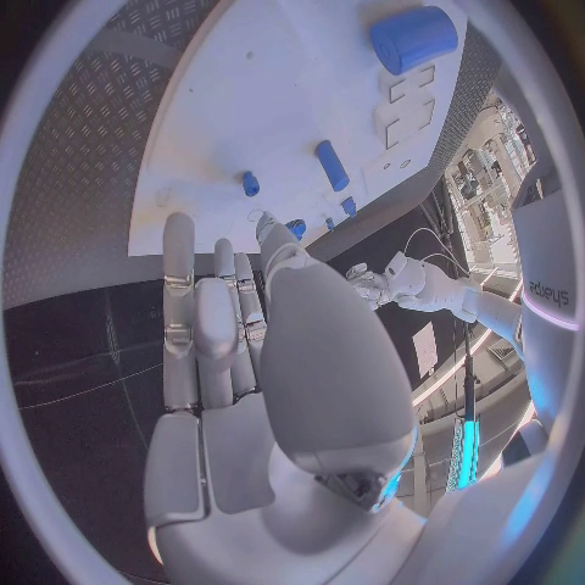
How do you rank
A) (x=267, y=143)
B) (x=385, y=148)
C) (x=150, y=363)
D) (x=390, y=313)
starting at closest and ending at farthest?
(x=267, y=143)
(x=385, y=148)
(x=150, y=363)
(x=390, y=313)

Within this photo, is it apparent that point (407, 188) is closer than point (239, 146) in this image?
No

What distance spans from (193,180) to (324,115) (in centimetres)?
12.1

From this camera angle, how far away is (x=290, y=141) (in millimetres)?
124

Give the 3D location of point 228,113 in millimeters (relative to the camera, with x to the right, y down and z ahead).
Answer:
(-39, -95, 81)

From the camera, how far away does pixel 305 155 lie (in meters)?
0.145

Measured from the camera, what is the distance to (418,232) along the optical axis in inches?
24.37

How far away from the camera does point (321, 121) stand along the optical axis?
0.112 metres

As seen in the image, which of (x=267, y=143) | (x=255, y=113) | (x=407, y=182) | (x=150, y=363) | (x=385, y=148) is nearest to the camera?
(x=255, y=113)

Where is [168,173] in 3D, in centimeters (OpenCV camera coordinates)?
(-9.2, -7.4, 9.6)

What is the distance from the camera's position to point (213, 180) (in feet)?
0.420

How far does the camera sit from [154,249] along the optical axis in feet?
0.540

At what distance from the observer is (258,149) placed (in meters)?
0.119

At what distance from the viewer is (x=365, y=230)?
0.579 m

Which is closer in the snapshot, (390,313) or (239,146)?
(239,146)

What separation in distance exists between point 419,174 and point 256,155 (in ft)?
1.311

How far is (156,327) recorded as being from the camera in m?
0.566

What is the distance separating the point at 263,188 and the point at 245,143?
0.196 feet

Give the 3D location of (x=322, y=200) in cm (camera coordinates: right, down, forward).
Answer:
(5.6, -11.6, 24.3)

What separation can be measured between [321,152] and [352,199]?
0.152 metres

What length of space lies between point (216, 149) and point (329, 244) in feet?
1.593

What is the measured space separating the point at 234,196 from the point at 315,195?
120 mm
